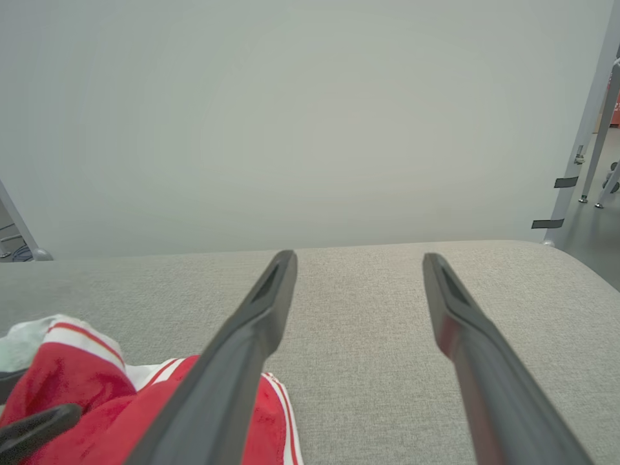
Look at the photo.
Input: Of the surface at (614, 310) and the surface at (142, 79), which is a longer way from the camera?
Output: the surface at (142, 79)
Input: Is the surface at (416, 403) or is the surface at (45, 289) the farther one from the camera?
Output: the surface at (45, 289)
Input: Which sits closer to the camera, the plain wall at (258, 128) or the garment at (96, 400), in this frame?
Output: the garment
